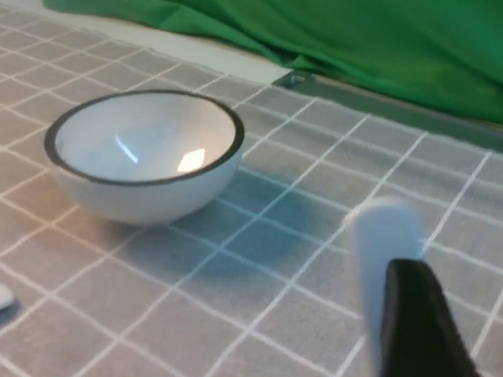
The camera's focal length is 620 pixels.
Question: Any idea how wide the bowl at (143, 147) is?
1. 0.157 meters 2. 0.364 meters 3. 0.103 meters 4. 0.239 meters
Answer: 3

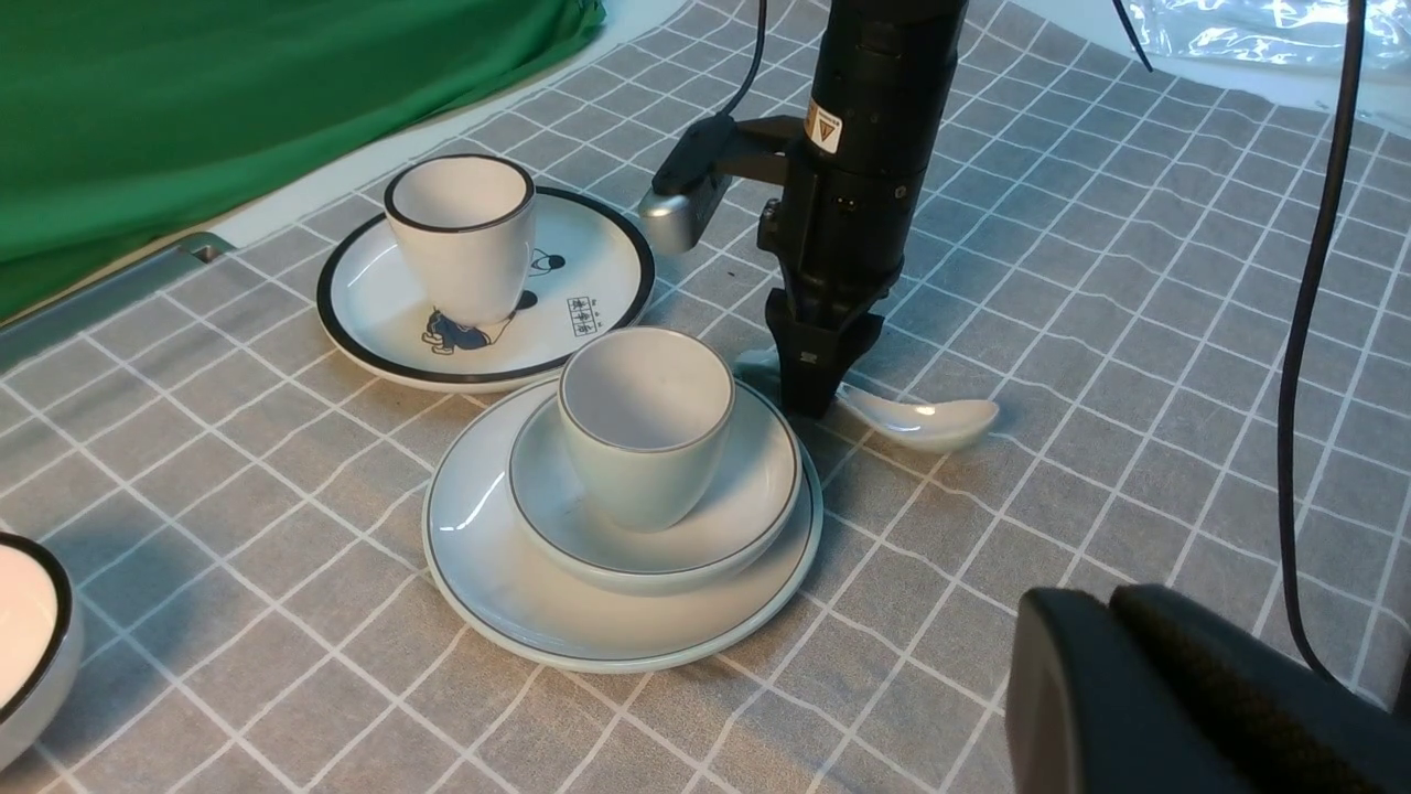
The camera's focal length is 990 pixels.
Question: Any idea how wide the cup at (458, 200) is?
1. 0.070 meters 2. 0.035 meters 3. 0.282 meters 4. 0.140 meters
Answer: 1

